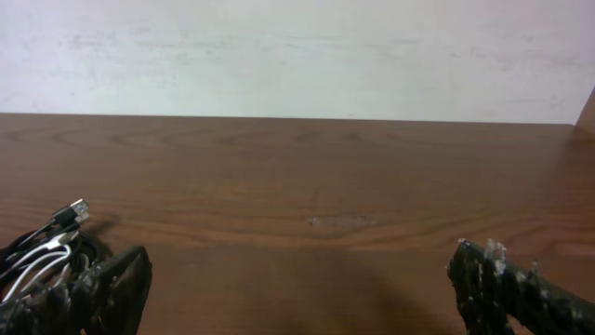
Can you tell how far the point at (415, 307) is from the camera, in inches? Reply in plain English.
10.5 inches or so.
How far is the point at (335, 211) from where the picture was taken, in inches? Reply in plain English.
It's roughly 14.7 inches from the lens.
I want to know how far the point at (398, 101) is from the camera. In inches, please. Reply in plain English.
Depth: 23.5 inches.
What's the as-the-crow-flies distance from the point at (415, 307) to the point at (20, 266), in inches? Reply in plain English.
roughly 14.1 inches
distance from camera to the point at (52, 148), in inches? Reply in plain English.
Depth: 19.7 inches.
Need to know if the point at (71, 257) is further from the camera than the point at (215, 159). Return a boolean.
false
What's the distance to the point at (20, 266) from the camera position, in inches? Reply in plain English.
Maybe 10.8 inches.
